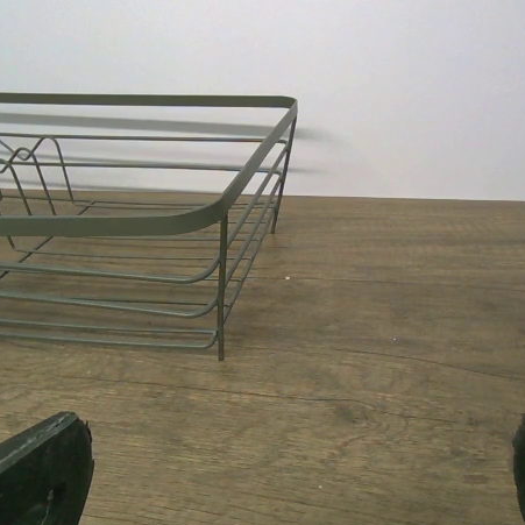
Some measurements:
Q1. Tell me the sideways offset of the rack at pixel 36,255 relative to the end effector. Measure in m. Leave out the unit. Use signs: + is right.
A1. -0.238

Q2. How far is the rack at pixel 36,255 beyond where the jaws currently end, along the gripper axis? Measure in m. Leave out the unit.
A2. 0.301

